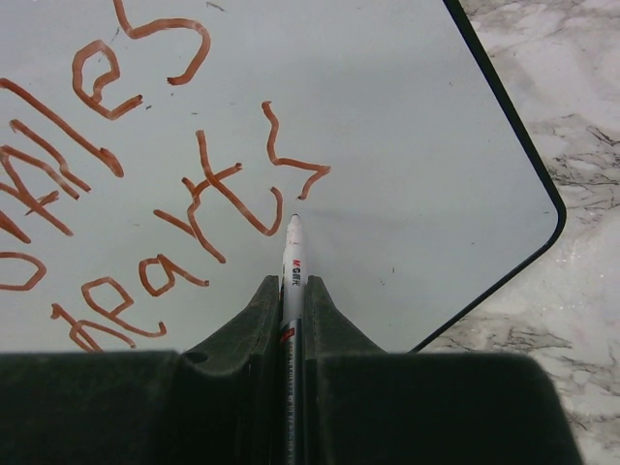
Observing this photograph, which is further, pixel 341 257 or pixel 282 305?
pixel 341 257

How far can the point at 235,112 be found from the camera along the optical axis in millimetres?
166

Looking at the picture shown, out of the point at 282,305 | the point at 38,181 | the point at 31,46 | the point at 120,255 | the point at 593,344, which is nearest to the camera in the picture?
the point at 282,305

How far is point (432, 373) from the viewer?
0.034m

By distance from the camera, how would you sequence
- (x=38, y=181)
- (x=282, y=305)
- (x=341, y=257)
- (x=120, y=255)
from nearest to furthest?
(x=282, y=305), (x=38, y=181), (x=120, y=255), (x=341, y=257)

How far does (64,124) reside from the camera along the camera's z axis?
0.154m

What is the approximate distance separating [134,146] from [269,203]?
6.7 cm

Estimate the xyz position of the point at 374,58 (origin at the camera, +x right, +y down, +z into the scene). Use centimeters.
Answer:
(2.8, -7.9, 16.9)

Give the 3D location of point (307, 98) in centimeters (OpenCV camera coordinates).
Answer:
(-0.2, -6.2, 17.2)

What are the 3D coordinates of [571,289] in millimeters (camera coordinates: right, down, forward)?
(181, 38, 264)

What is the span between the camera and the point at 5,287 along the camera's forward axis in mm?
181

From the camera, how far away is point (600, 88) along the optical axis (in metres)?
0.271

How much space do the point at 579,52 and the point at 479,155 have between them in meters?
0.158

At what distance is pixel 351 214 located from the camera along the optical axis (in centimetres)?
20.6

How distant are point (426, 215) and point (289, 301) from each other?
129 millimetres

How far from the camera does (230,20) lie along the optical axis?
150 millimetres

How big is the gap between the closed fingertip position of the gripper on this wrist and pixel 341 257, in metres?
0.073

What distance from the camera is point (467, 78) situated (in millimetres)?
184

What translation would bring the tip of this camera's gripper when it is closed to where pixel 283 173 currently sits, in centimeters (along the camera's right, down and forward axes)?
(-0.8, -4.9, 3.7)

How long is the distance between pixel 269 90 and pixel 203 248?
85 millimetres

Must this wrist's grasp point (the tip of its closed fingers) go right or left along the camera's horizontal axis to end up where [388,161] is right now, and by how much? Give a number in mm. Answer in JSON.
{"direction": "right", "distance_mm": 45}

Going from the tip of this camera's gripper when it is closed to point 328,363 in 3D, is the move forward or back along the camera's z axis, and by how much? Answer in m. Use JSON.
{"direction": "back", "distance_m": 0.111}

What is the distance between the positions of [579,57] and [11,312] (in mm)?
397

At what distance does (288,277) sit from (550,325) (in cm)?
22.5

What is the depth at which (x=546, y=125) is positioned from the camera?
0.918 feet

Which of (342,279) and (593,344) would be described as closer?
(342,279)

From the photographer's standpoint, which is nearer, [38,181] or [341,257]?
[38,181]
